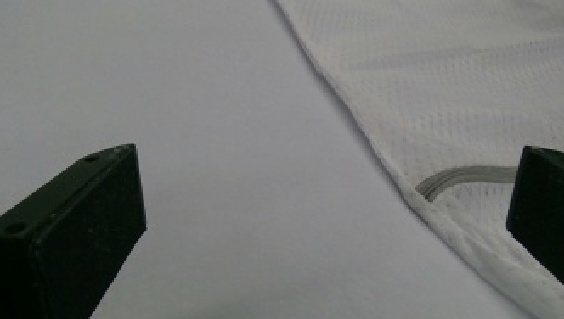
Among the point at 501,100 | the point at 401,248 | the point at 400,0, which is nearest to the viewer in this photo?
the point at 401,248

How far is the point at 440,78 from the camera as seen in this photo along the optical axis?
0.281 meters

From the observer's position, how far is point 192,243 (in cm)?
15.7

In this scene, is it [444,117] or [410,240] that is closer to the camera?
[410,240]

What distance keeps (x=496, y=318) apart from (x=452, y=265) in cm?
2.6

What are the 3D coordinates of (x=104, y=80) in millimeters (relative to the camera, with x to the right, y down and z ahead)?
(-106, -47, 219)

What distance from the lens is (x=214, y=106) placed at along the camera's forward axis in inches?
8.64

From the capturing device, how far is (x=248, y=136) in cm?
20.6

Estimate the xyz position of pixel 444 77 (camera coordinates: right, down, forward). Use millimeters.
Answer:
(126, -64, 283)

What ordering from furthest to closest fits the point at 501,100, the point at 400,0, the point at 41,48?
the point at 400,0
the point at 501,100
the point at 41,48

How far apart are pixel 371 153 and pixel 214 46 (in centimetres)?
13.6

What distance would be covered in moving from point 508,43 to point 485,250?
0.880 ft

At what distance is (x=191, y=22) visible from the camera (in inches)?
11.03

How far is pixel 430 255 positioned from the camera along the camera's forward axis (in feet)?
0.563

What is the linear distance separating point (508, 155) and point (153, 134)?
0.212 m

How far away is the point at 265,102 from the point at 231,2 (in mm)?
136

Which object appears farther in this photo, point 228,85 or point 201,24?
point 201,24

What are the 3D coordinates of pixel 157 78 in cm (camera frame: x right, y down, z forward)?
(-7.7, -5.0, 22.8)

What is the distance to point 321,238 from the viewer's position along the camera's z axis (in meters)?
0.168

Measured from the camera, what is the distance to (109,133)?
19.2 centimetres

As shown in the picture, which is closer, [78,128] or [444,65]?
[78,128]

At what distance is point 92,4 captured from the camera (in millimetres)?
277

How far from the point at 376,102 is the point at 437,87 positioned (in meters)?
0.060
